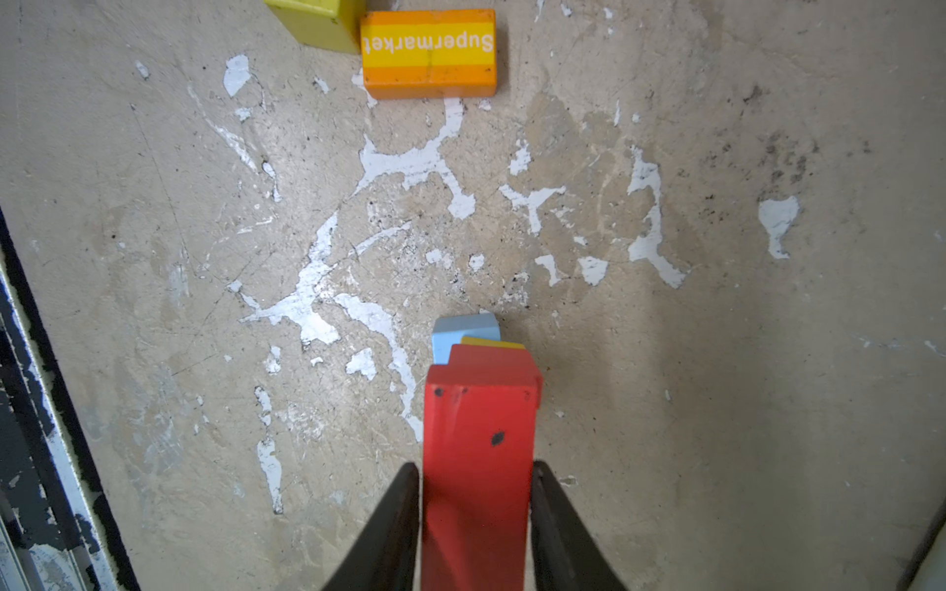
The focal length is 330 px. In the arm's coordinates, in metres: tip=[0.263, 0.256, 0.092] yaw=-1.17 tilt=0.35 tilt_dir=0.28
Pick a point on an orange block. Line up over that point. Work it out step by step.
Orange block: pixel (428, 52)
Spot straight below the gripper: (468, 483)
Offset right in the image ≈ -0.013 m
Offset up in the image ≈ 0.140 m
Image right, in the arm's axes = (cos(yaw), sin(yaw)) = (cos(-1.17), sin(-1.17)) = (0.390, -0.921)
Image up, in the arm's axes = (-sin(yaw), cos(yaw)) = (0.921, 0.390)
Move = offset right * image right + offset up * image up = -0.013 * (0.390, -0.921) + 0.140 * (0.921, 0.390) = (0.124, 0.067) m
Target = tip + move = (0.263, 0.256) + (0.124, 0.067) = (0.387, 0.323) m
Distance to move = sqrt(0.124^2 + 0.067^2) = 0.141 m
Lined up before moving (within 0.02 m)? 0.141 >= 0.02, so no
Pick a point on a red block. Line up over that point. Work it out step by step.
Red block: pixel (481, 392)
Spot straight below the gripper: (468, 483)
Offset right in the image ≈ 0.003 m
Offset up in the image ≈ 0.028 m
Image right, in the arm's axes = (cos(yaw), sin(yaw)) = (cos(-1.17), sin(-1.17)) = (0.390, -0.921)
Image up, in the arm's axes = (-sin(yaw), cos(yaw)) = (0.921, 0.390)
Move = offset right * image right + offset up * image up = 0.003 * (0.390, -0.921) + 0.028 * (0.921, 0.390) = (0.027, 0.008) m
Target = tip + move = (0.263, 0.256) + (0.027, 0.008) = (0.290, 0.264) m
Distance to move = sqrt(0.027^2 + 0.008^2) = 0.028 m
Lined up before moving (within 0.02 m)? 0.028 >= 0.02, so no
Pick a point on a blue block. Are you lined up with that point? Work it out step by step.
Blue block: pixel (478, 325)
Spot straight below the gripper: (468, 483)
Offset right in the image ≈ 0.007 m
Offset up in the image ≈ 0.030 m
Image right, in the arm's axes = (cos(yaw), sin(yaw)) = (cos(-1.17), sin(-1.17)) = (0.390, -0.921)
Image up, in the arm's axes = (-sin(yaw), cos(yaw)) = (0.921, 0.390)
Move = offset right * image right + offset up * image up = 0.007 * (0.390, -0.921) + 0.030 * (0.921, 0.390) = (0.030, 0.005) m
Target = tip + move = (0.263, 0.256) + (0.030, 0.005) = (0.293, 0.261) m
Distance to move = sqrt(0.030^2 + 0.005^2) = 0.030 m
Lined up (within 0.02 m)? 0.030 >= 0.02, so no
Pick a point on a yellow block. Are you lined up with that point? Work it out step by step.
Yellow block: pixel (320, 23)
Spot straight below the gripper: (468, 483)
Offset right in the image ≈ -0.056 m
Offset up in the image ≈ 0.147 m
Image right, in the arm's axes = (cos(yaw), sin(yaw)) = (cos(-1.17), sin(-1.17)) = (0.390, -0.921)
Image up, in the arm's axes = (-sin(yaw), cos(yaw)) = (0.921, 0.390)
Move = offset right * image right + offset up * image up = -0.056 * (0.390, -0.921) + 0.147 * (0.921, 0.390) = (0.114, 0.109) m
Target = tip + move = (0.263, 0.256) + (0.114, 0.109) = (0.377, 0.365) m
Distance to move = sqrt(0.114^2 + 0.109^2) = 0.158 m
Lined up (within 0.02 m)? 0.158 >= 0.02, so no
